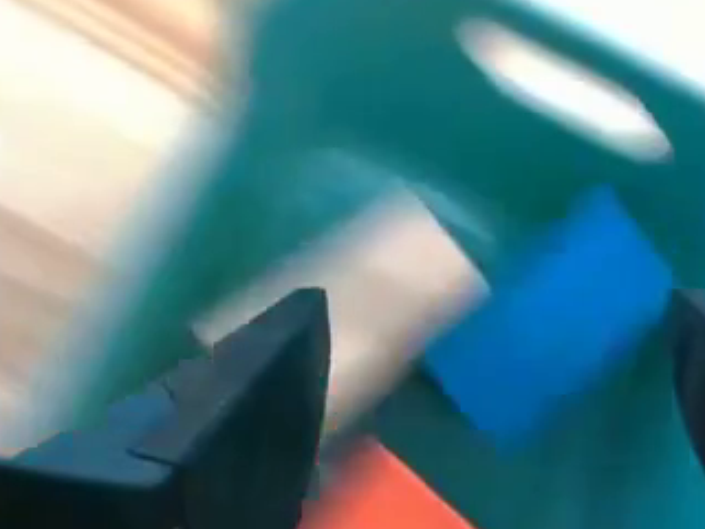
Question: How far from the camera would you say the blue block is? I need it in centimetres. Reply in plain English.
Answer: I'd say 18.8 centimeters.

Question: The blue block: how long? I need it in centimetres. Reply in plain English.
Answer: It comes to about 6.7 centimeters.

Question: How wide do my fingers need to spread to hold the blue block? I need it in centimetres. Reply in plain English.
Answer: 3.8 centimeters, roughly.

